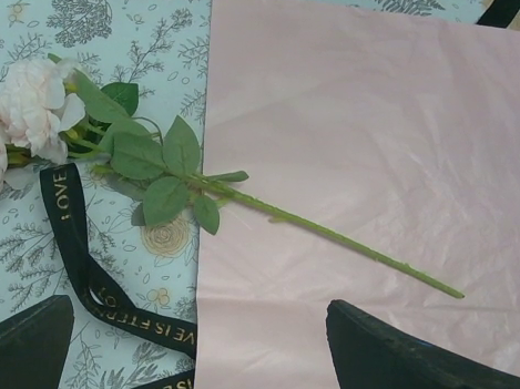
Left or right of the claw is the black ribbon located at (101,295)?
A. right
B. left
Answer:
B.
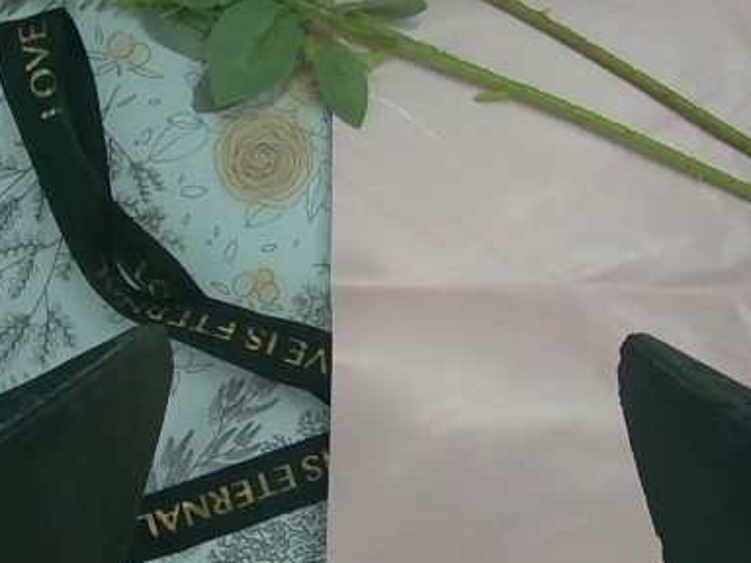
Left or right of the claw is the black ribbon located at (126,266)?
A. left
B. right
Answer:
A.
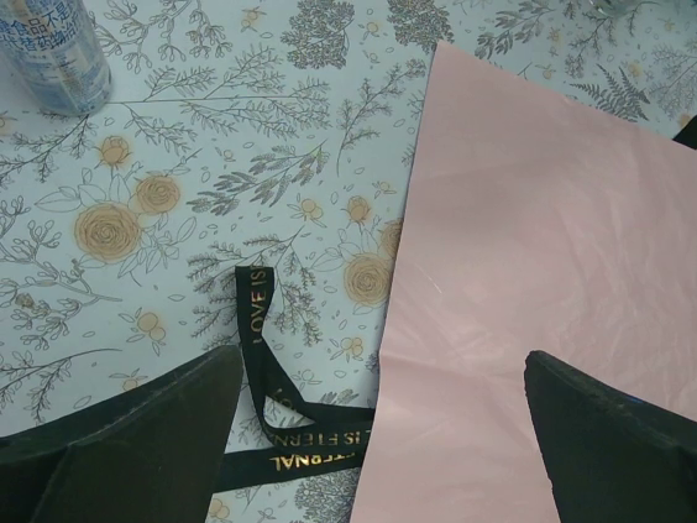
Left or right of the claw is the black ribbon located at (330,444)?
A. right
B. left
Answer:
B.
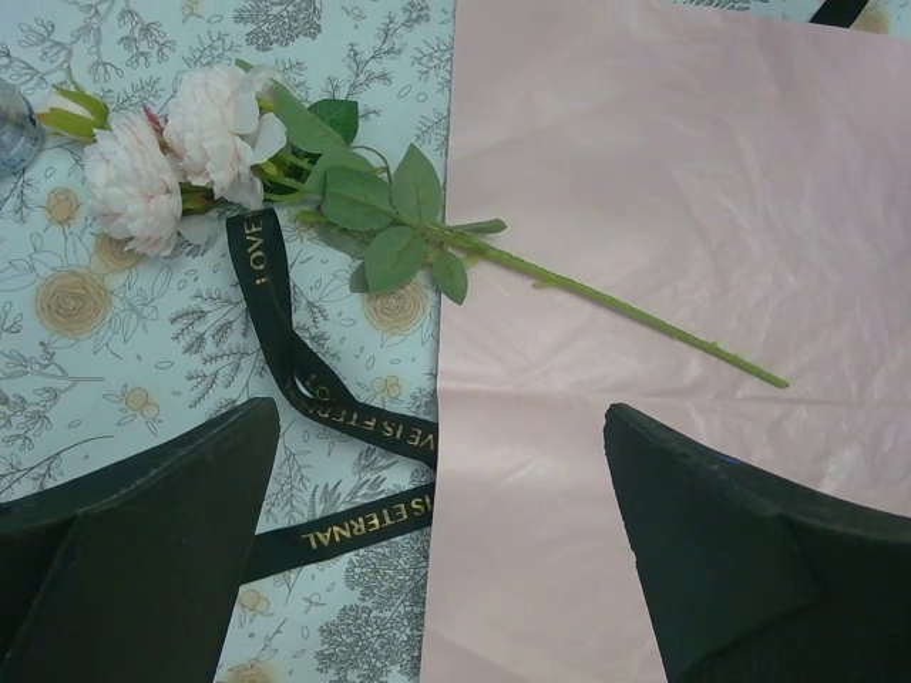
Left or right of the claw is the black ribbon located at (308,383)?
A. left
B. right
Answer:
A.
